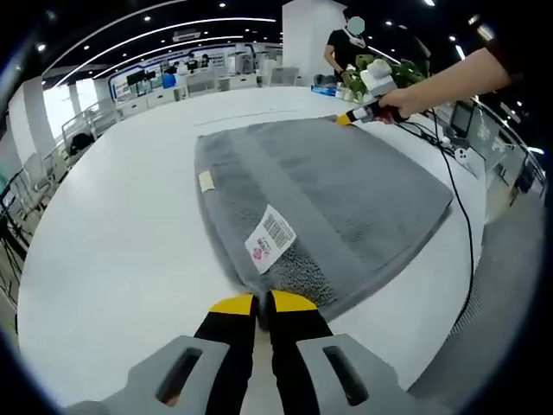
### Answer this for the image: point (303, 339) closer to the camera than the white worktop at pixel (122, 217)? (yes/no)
yes

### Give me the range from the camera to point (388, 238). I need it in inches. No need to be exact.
6

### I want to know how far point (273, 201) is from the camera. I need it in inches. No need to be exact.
7

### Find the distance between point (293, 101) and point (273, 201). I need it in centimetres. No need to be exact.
57

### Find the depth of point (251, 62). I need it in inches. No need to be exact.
104

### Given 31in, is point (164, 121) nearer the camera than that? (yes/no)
yes

